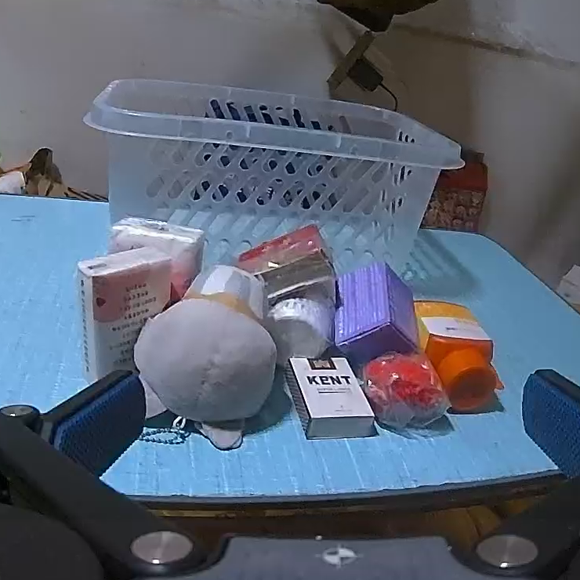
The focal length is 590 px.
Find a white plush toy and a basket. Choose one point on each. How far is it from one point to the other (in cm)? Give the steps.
White plush toy: at (204, 356), depth ≈ 26.9 cm
Basket: at (244, 164), depth ≈ 39.7 cm
Offset across the image ≈ 10.6 cm
Depth offset = 39.7 - 26.9 = 12.8 cm
Distance = sqrt(offset across the image^2 + depth offset^2) = sqrt(10.6^2 + 12.8^2) = 16.6 cm
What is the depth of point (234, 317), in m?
0.282
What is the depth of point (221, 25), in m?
1.110
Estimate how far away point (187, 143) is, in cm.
37.9
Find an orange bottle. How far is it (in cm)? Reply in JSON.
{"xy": [457, 345], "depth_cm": 34.0}
